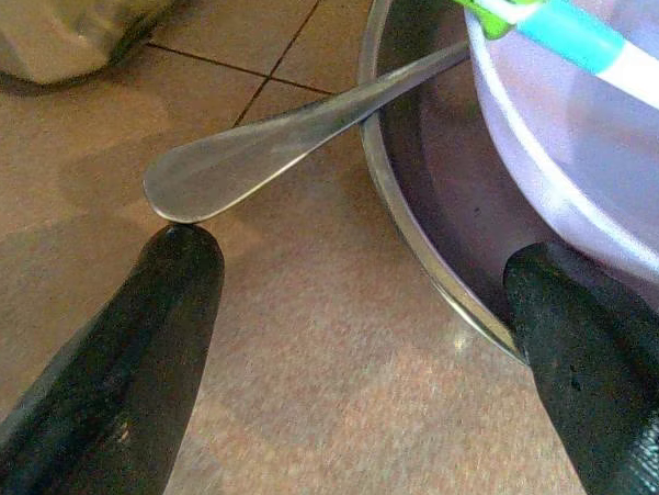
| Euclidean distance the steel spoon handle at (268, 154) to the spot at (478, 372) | 3.2 inches |
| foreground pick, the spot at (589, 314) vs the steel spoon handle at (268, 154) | The spot at (589, 314) |
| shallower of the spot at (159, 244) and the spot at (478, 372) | The spot at (159, 244) |
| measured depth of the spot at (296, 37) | 7.3 inches |
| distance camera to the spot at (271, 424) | 4.5 inches |
